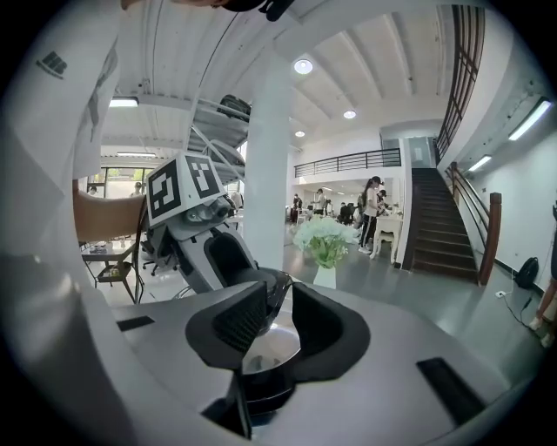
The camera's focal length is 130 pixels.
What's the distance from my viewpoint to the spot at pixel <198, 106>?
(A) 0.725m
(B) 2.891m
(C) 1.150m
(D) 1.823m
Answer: A
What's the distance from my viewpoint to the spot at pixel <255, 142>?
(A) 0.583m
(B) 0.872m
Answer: B
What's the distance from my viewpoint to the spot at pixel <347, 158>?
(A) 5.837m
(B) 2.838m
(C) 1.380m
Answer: A
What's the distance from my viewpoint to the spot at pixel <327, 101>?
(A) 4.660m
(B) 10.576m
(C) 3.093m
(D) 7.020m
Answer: A
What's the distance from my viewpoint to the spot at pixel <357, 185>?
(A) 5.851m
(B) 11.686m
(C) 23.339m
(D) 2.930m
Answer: A
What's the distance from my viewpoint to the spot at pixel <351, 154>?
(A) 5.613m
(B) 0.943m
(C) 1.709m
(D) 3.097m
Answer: A
